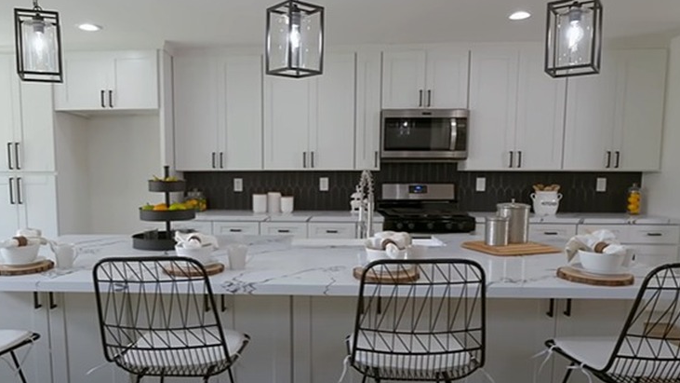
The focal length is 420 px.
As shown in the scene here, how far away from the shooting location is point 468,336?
1.84 metres

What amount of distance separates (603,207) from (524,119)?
1.24 m

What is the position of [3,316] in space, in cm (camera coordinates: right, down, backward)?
(-155, 57, -190)

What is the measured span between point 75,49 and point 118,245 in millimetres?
2371

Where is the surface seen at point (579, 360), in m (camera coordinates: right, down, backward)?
(0.86, 0.60, -1.49)

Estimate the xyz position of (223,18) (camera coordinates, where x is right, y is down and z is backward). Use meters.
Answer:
(-0.85, -1.27, -3.05)

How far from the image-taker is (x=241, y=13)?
9.70 ft

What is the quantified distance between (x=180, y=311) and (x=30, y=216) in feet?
9.22

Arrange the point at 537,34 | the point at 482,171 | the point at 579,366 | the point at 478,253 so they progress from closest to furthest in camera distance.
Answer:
the point at 579,366 < the point at 478,253 < the point at 537,34 < the point at 482,171

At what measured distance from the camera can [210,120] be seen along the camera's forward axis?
12.6 ft

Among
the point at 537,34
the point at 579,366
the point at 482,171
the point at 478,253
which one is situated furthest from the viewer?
the point at 482,171

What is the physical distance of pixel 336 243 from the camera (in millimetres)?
2328

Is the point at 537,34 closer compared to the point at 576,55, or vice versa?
the point at 576,55

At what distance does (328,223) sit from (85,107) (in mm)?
2386

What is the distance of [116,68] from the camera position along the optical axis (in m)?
3.64

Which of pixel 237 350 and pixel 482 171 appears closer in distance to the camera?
pixel 237 350

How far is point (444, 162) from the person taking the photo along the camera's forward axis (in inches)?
158

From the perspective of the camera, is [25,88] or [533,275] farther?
[25,88]

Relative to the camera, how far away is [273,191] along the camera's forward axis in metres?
4.15

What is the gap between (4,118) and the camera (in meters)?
3.63

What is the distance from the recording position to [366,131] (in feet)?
12.4

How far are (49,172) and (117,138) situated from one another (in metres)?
0.71

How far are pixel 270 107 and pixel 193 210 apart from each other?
189 centimetres
